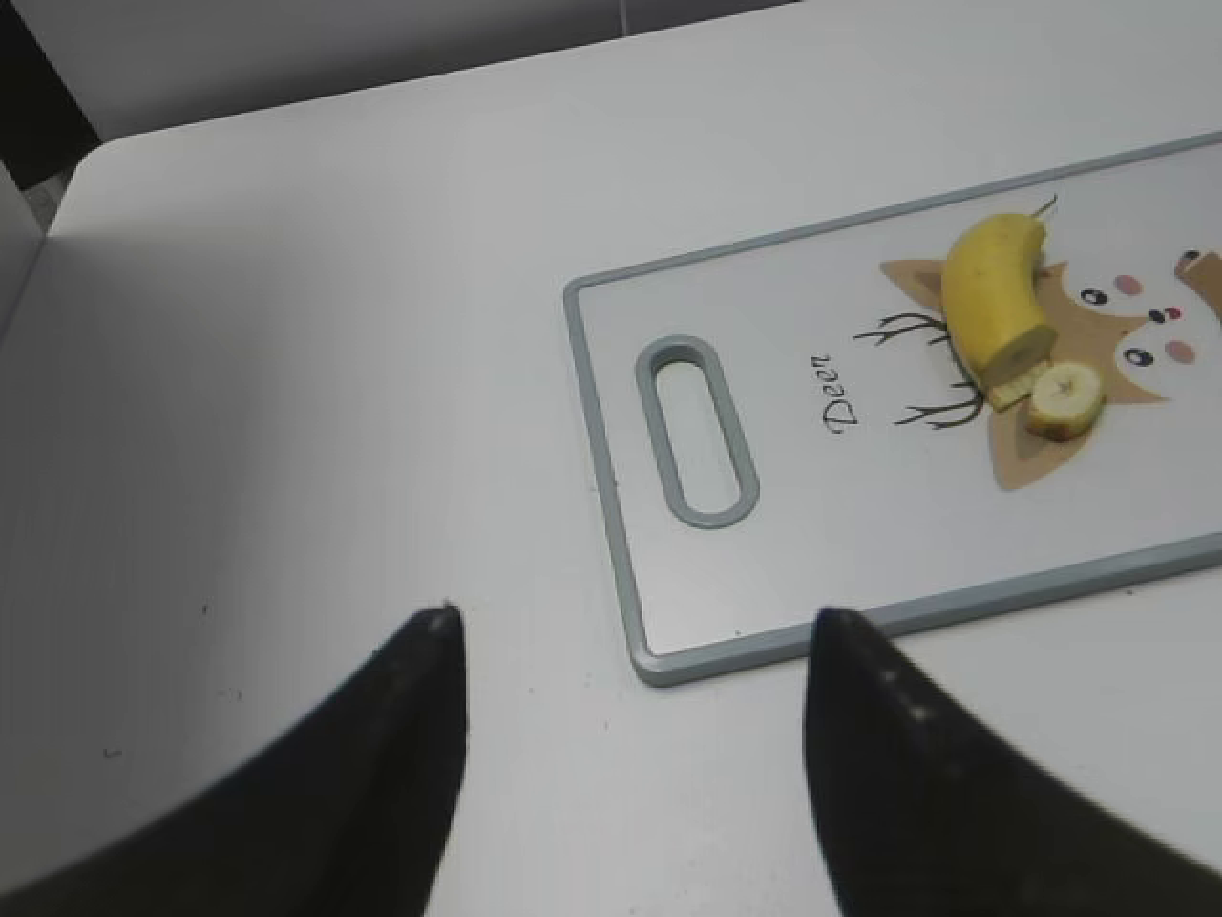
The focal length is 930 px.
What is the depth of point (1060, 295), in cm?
42.4
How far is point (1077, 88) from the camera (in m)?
0.525
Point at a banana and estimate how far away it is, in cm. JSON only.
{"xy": [1005, 298], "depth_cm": 39.1}
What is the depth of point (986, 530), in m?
0.358
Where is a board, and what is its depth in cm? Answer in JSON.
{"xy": [858, 516], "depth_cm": 36.8}
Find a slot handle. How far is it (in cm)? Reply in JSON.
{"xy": [699, 432], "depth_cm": 40.8}
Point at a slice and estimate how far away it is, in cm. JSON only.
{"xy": [1062, 400], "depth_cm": 37.7}
